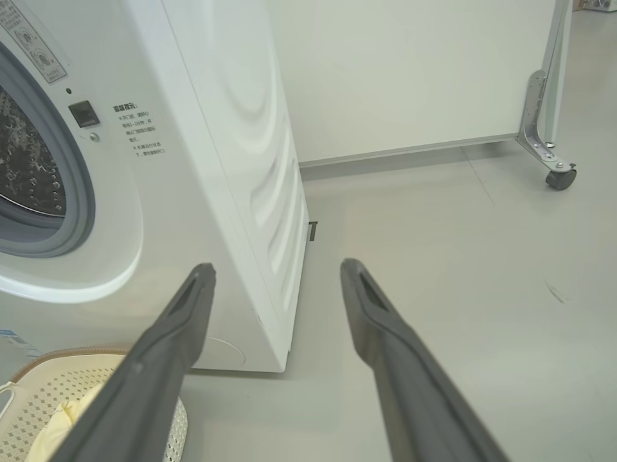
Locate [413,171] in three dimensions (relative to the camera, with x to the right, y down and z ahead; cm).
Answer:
(29.6, -16.9, 91.8)

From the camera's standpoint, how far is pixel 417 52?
27.60 inches

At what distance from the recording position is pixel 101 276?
0.410m

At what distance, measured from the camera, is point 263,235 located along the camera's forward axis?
44.1 centimetres

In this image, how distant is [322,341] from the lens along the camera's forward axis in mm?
565

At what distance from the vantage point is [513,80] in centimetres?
74.3

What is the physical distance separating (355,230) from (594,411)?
498 millimetres

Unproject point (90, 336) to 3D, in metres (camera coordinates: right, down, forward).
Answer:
(-0.361, 0.176, 0.491)

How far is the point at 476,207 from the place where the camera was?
0.763 m

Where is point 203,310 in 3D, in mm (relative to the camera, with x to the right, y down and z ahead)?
(-30, 23, 89)

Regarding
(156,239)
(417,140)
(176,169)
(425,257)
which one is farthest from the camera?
(417,140)

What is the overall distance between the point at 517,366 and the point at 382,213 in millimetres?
418

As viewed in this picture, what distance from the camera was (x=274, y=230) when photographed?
49.3cm

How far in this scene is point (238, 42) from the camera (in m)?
0.377

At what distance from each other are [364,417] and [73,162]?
49.3 cm

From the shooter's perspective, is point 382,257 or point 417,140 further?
point 417,140

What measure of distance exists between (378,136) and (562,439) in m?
0.677

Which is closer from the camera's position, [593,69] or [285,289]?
[285,289]

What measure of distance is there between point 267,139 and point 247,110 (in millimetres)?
84

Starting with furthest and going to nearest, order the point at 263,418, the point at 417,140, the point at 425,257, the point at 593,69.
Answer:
1. the point at 593,69
2. the point at 417,140
3. the point at 425,257
4. the point at 263,418

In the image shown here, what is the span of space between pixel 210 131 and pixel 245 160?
0.090 metres

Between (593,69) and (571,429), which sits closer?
(571,429)

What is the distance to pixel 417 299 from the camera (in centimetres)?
60.2
